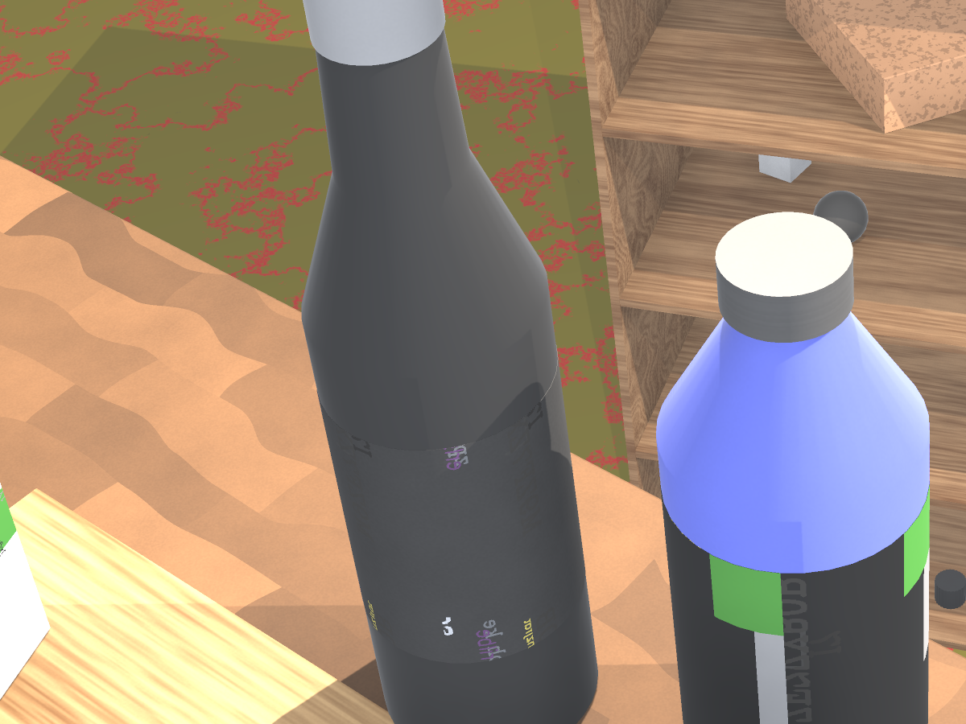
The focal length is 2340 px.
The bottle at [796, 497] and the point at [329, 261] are 0.120 m apart.
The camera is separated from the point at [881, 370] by 0.528 m.
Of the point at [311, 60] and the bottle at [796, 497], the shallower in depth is the bottle at [796, 497].
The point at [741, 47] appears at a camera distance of 1.656 m.
